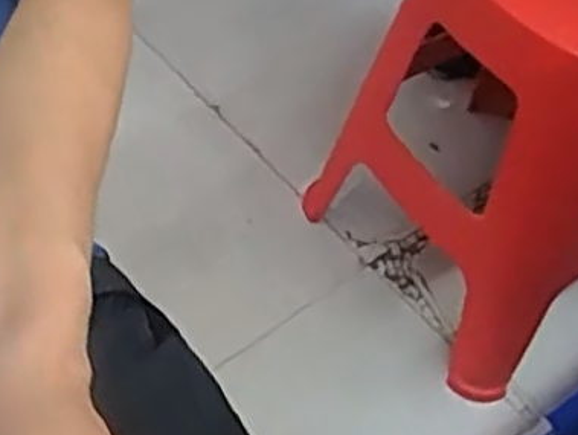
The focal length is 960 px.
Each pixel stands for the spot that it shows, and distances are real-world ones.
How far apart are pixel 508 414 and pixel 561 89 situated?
0.431 meters

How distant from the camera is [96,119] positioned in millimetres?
385

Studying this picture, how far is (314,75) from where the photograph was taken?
69.16 inches

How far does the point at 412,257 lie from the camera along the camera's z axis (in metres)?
1.284

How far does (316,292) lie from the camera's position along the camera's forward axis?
4.185 feet

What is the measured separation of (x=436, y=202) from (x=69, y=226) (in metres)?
0.771

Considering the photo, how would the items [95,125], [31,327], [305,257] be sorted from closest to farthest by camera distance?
[31,327] → [95,125] → [305,257]

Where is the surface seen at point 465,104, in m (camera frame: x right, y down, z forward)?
(0.274, -0.176, 1.488)

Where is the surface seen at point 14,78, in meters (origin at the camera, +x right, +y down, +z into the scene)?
(-0.107, -0.054, 0.373)

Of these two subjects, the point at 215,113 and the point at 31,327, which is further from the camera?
the point at 215,113

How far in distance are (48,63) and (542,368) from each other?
1.075 m

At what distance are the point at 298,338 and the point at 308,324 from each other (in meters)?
0.024

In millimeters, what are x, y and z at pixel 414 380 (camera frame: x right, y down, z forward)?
(156, 203, 1218)

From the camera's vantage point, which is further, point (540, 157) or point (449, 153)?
point (449, 153)

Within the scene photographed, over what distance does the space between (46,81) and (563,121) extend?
0.692 meters

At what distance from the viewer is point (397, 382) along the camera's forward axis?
1216 mm

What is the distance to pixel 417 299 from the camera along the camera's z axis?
1265mm

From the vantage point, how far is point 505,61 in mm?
926

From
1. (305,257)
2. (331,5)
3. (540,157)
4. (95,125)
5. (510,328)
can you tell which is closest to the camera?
(95,125)

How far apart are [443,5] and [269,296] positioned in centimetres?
48.5

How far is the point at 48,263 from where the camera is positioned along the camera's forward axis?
0.326 metres

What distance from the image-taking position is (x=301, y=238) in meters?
1.320

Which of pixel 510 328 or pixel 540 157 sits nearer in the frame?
pixel 540 157
